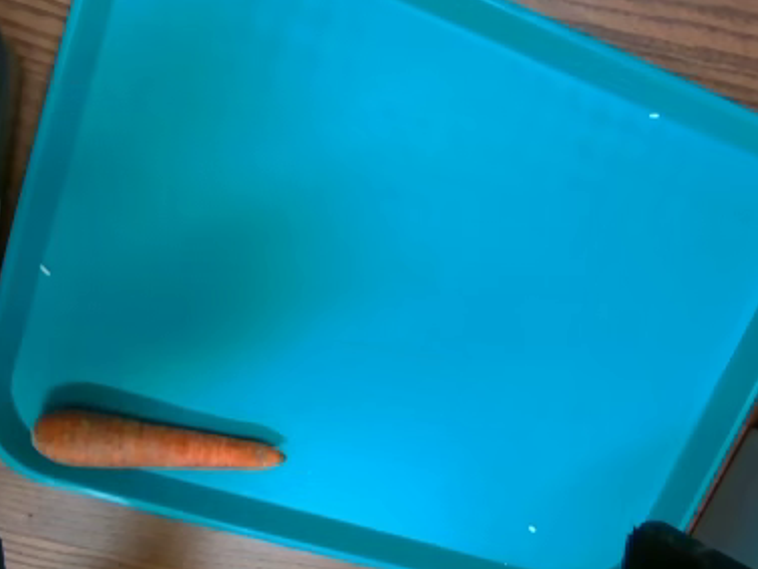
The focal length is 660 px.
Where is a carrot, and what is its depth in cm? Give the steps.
Position in the image: (81, 437)
Edge pixels: (34, 434), (283, 455)
Size in pixels = sqrt((283 - 34)^2 + (455 - 434)^2) = 250 px
Actual size ≈ 12.7 cm
Distance from the camera = focal length * actual size / size in pixels = 660 * 12.7 / 250 = 33.5 cm
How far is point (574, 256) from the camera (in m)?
0.355
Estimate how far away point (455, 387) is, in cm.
36.7
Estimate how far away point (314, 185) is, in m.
0.328
